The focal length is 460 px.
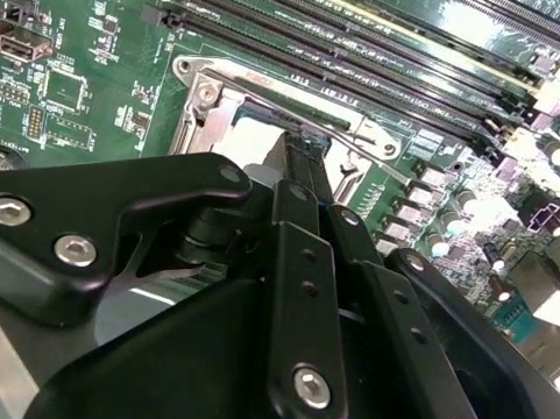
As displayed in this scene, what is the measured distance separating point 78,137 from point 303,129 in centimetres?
10.1

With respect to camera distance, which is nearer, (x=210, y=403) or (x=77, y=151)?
(x=210, y=403)

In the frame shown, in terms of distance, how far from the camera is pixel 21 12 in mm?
165

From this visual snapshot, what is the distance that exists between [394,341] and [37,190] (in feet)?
0.225

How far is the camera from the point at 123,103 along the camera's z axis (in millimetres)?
193

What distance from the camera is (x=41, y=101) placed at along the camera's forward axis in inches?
7.61

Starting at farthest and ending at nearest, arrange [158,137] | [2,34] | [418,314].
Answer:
[158,137] > [2,34] > [418,314]

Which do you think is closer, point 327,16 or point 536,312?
point 327,16

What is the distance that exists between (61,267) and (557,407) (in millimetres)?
95

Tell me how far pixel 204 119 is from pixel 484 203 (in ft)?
0.439

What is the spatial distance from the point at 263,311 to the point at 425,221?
159 mm

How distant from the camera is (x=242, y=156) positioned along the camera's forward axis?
197 mm

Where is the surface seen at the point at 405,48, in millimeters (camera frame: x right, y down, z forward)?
(48, -62, 176)

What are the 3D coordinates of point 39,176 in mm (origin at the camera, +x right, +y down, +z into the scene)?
(-44, -6, 82)

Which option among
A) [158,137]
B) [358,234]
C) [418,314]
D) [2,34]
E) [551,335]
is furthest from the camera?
[551,335]

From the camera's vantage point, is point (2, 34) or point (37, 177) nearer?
point (37, 177)

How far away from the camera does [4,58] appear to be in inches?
7.21

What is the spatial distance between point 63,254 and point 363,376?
0.180 feet

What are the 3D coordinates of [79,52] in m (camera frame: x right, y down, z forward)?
(-0.082, -0.064, 0.182)

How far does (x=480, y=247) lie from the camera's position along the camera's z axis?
0.231 meters

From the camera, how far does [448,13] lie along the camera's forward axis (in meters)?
0.171

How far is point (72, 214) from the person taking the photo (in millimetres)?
78

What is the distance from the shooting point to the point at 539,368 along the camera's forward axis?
233 mm
